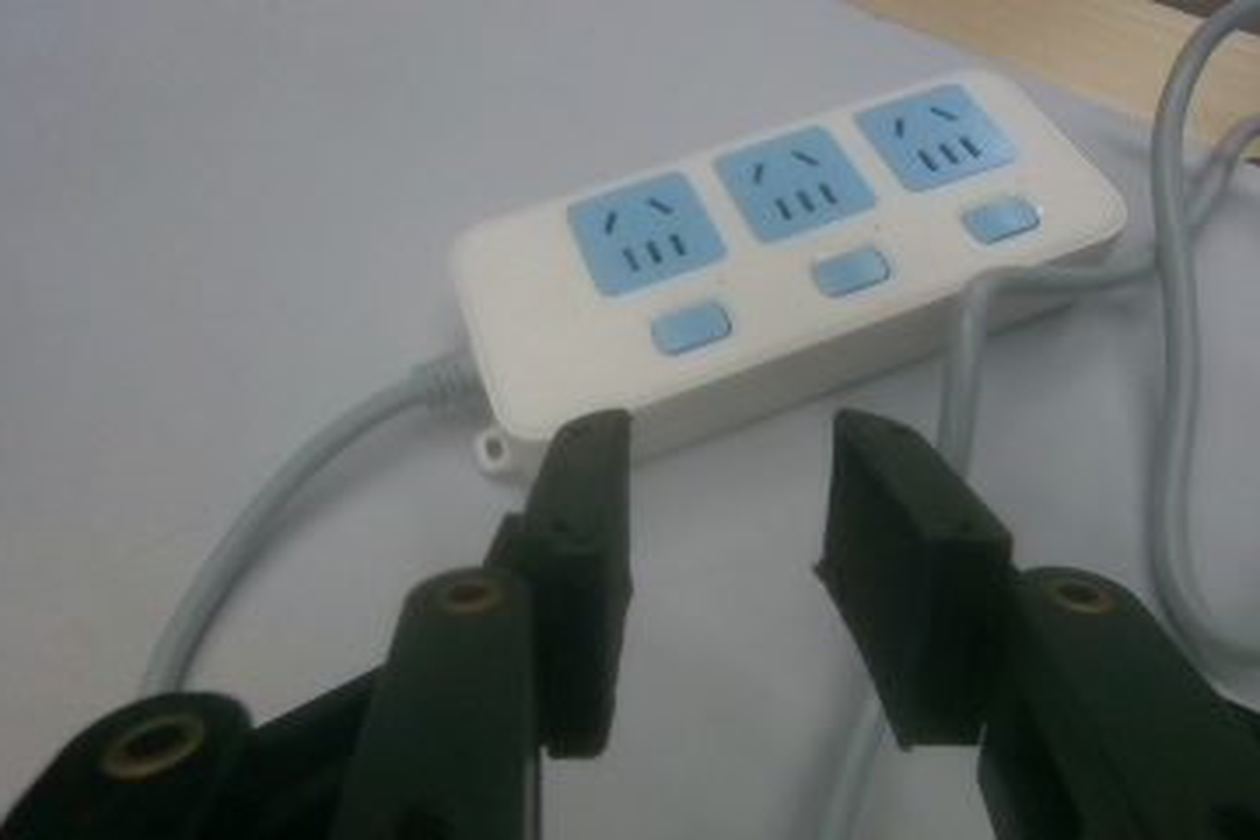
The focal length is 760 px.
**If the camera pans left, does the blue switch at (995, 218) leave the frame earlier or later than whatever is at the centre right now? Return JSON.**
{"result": "earlier"}

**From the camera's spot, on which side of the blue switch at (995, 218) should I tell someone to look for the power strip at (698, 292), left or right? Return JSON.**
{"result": "left"}

